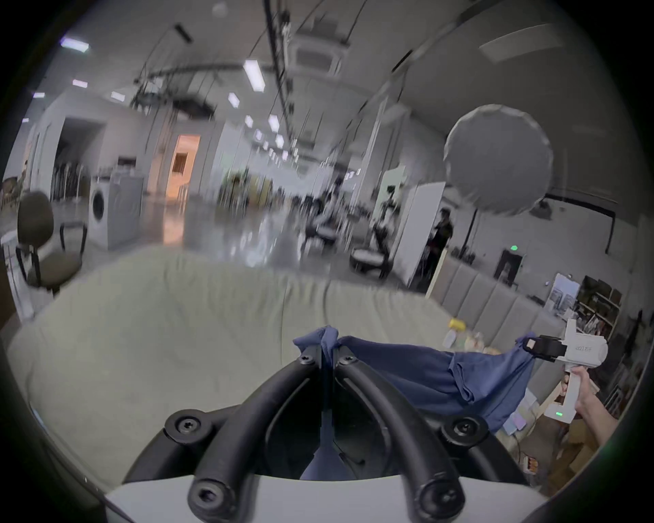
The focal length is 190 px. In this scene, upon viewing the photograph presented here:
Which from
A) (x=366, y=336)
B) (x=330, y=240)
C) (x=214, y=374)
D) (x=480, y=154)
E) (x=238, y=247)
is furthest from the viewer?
(x=330, y=240)

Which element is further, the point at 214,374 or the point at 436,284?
the point at 436,284

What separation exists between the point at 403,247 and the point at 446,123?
18.472 feet

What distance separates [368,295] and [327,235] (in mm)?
3134

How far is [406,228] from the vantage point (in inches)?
138.36

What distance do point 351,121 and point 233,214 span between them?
5565mm

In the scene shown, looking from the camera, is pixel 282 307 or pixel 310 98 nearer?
pixel 282 307

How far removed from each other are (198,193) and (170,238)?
4.430 m

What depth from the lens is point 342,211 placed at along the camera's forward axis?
4.226m

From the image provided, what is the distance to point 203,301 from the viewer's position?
60.9cm

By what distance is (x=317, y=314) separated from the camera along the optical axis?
780 millimetres

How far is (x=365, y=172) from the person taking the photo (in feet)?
18.400

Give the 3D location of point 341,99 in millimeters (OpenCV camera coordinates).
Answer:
(499, -5885, 5389)

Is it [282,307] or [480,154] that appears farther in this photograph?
[480,154]

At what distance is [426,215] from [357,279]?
5.128 feet

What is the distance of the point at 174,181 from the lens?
5.114 metres

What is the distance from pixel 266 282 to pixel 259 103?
7.514 metres

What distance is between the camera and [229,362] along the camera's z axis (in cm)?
42.3

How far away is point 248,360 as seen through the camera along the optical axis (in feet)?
1.483

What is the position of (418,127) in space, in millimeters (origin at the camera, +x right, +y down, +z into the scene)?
(3390, -5030, 5599)

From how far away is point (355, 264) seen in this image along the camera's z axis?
3.119 m

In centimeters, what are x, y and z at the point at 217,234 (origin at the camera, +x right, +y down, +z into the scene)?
(-197.2, -51.0, 312.3)

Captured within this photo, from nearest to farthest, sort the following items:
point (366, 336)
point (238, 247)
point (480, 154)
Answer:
point (366, 336)
point (480, 154)
point (238, 247)
